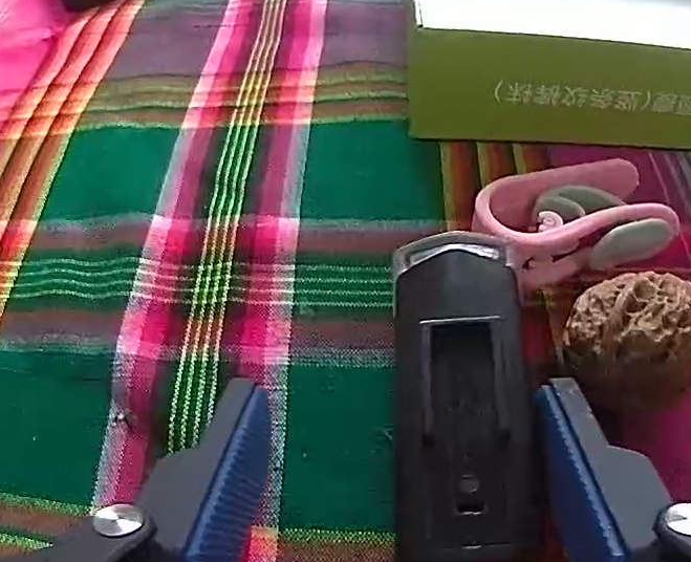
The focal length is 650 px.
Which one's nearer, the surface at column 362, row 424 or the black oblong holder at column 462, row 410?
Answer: The black oblong holder at column 462, row 410
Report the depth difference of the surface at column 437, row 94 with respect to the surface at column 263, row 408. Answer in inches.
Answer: ~1.7 inches
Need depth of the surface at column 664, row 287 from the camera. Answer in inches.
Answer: ~4.5 inches
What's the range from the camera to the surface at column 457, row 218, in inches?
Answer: ~6.3 inches
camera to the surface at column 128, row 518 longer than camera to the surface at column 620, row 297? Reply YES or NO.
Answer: NO
